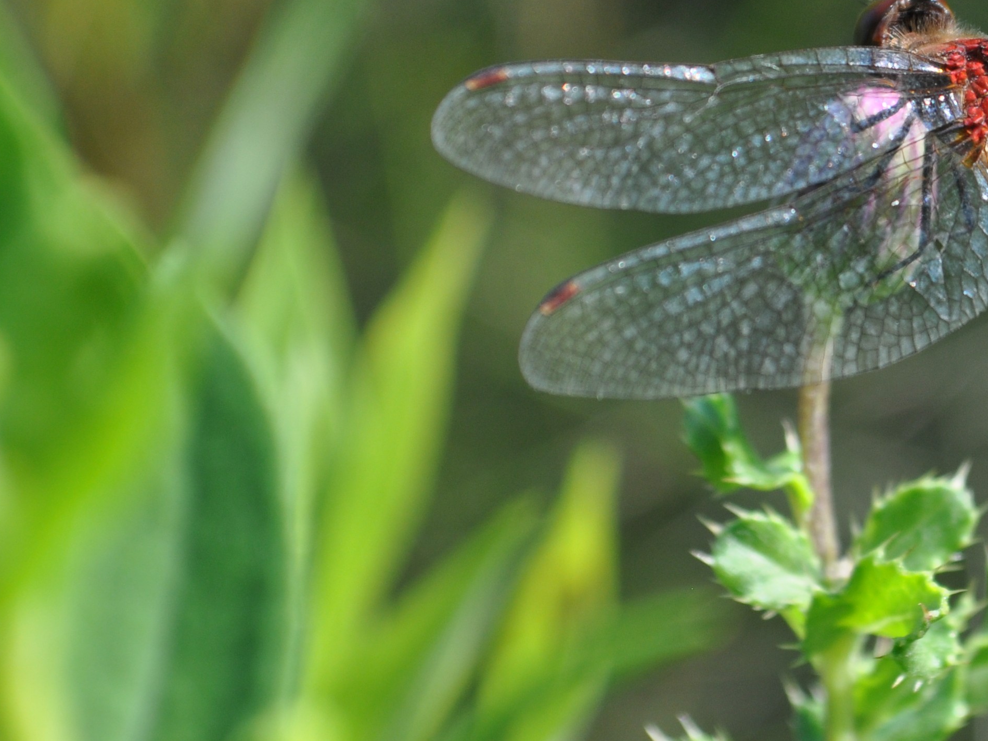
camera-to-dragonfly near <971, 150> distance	11.4 cm
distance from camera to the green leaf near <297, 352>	10.2 cm
